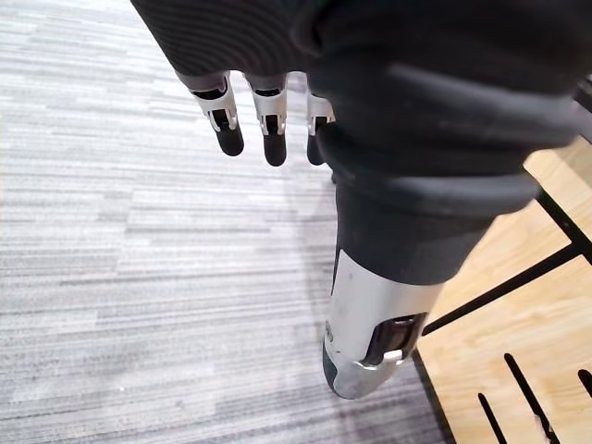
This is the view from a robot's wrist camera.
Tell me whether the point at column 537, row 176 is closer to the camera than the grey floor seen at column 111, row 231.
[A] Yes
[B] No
[A]
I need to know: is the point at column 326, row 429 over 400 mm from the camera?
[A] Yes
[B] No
[A]
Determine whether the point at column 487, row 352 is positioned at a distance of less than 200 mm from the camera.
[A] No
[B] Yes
[A]
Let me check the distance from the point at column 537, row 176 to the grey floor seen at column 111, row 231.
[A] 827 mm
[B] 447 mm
[A]
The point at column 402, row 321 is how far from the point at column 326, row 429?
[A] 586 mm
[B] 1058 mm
[A]
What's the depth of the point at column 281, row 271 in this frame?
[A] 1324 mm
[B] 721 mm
[B]
